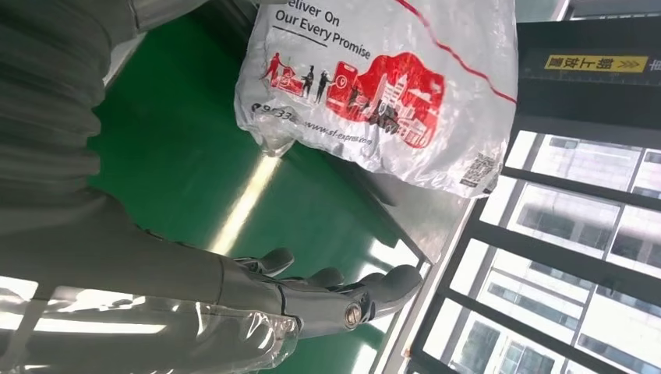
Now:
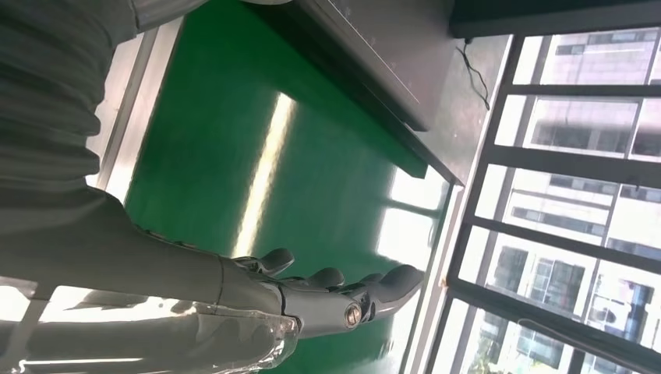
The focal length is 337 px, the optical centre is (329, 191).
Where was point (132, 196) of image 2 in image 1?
hidden
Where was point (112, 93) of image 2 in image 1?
hidden
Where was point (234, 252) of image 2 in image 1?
hidden
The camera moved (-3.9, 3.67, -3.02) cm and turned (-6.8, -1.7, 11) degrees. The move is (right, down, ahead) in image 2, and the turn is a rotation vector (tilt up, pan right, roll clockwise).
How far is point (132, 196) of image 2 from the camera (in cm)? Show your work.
In image 1: hidden, so can't triangulate
Depth ≈ 28.6 cm
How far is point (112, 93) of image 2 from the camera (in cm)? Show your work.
In image 1: hidden, so can't triangulate
Depth ≈ 25.9 cm
